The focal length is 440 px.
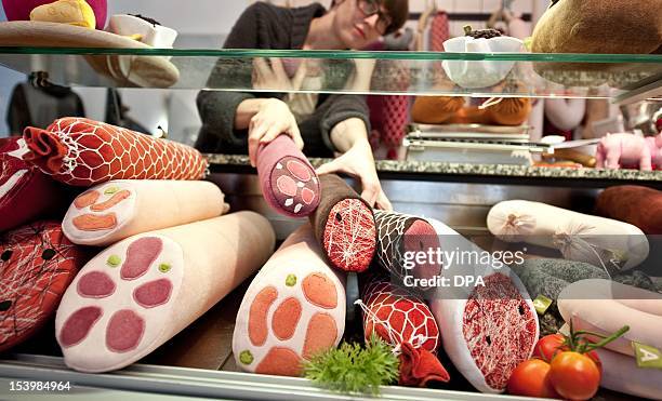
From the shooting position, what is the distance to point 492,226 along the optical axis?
3.59ft

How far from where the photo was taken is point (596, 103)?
6.53 ft

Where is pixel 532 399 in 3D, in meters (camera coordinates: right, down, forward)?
(0.25, 0.25, 0.55)

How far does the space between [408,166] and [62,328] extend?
92 cm

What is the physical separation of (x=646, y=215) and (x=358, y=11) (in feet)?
3.87

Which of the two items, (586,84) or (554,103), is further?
(554,103)

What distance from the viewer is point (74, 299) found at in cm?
61

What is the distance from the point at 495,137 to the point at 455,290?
32.2 inches

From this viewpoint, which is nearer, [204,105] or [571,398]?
[571,398]

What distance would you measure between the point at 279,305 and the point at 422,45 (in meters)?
2.04

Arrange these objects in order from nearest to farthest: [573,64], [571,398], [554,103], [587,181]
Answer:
[571,398] < [573,64] < [587,181] < [554,103]

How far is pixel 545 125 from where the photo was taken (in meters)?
2.14

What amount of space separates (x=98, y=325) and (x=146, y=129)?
1.73 m

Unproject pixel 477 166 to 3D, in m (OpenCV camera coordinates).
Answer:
(0.41, -0.09, 1.22)

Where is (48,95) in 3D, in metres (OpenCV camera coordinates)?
(-1.02, -0.38, 1.59)

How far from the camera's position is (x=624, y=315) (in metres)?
0.59

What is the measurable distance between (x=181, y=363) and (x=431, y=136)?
95 centimetres

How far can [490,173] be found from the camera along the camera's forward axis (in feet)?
4.01

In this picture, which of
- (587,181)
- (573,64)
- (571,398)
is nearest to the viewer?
(571,398)

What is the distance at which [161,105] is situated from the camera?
7.36 feet

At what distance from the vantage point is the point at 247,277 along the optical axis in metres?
0.96

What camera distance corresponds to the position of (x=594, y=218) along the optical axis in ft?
2.94

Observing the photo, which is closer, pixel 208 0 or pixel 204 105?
pixel 204 105
